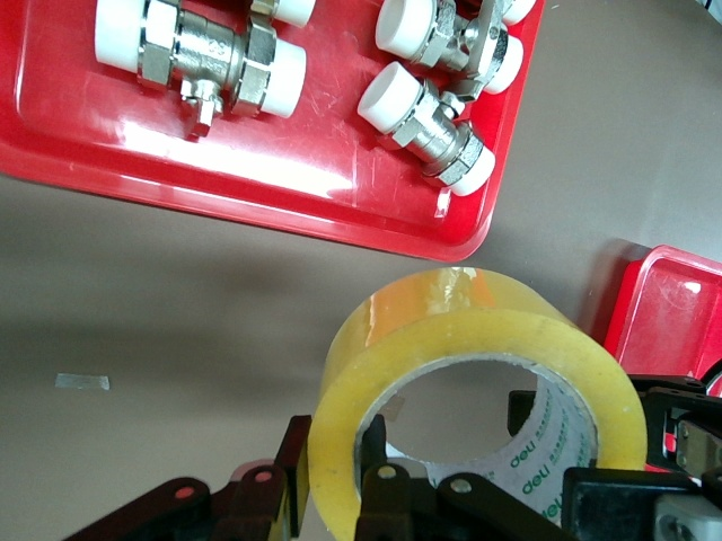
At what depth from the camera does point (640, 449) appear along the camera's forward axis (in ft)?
0.462

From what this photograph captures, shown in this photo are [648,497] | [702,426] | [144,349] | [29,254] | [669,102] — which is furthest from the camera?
[669,102]

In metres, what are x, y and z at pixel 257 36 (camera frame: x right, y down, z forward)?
(-0.057, -0.127, 0.230)

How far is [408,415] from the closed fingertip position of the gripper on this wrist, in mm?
244

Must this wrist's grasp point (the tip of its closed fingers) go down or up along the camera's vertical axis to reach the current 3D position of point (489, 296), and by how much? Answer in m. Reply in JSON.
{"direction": "up", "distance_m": 0.055}

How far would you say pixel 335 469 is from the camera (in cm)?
14.0

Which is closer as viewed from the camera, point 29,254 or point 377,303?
point 377,303

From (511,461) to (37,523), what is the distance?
0.966 feet

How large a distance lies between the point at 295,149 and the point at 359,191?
0.186 ft

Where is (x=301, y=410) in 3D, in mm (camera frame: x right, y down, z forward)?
(-49, 107, 343)

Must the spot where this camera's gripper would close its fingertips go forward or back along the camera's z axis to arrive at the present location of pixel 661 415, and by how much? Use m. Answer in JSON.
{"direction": "forward", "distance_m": 0.046}

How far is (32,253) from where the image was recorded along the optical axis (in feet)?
0.805

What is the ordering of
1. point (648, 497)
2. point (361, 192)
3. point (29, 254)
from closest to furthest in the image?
point (648, 497) → point (29, 254) → point (361, 192)

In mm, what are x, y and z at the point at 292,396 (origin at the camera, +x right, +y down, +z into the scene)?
(-56, 94, 338)

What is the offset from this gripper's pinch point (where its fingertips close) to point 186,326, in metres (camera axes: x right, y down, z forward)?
(-0.109, -0.028, 0.127)

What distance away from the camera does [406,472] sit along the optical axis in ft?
0.392

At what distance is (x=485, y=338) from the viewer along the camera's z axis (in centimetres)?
12.8

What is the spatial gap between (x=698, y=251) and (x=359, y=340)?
0.599 meters

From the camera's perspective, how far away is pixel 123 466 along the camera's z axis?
0.291 m

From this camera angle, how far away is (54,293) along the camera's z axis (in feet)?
0.833

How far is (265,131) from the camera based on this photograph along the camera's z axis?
28.9 cm

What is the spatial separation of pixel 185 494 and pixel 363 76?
286 mm

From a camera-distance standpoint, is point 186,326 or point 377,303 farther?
point 186,326

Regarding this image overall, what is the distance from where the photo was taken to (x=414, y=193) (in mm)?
349

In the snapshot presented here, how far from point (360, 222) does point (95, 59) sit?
0.182 m

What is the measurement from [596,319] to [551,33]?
299mm

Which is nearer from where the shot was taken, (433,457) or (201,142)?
(201,142)
